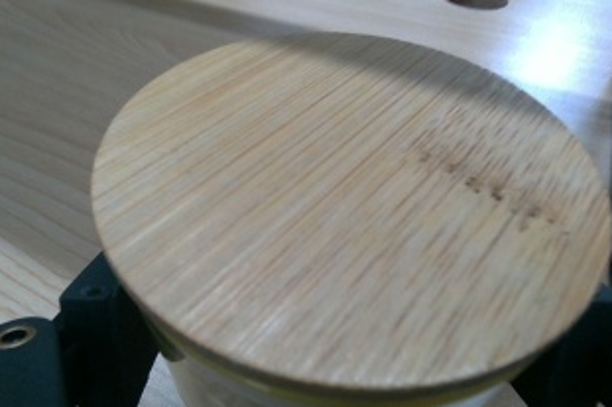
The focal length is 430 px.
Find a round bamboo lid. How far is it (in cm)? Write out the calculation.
Pixel: (353, 203)
Edges: (92, 183), (610, 245)
Apparent size = √((610 − 92)² + (245 − 183)²) = 522 px
Actual size ≈ 5.4 cm
Distance = focal length × actual size ÷ apparent size = 430 × 5.4 ÷ 522 = 4.4 cm
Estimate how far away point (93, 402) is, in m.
0.07
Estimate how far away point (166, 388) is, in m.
0.12
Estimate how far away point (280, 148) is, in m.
0.05
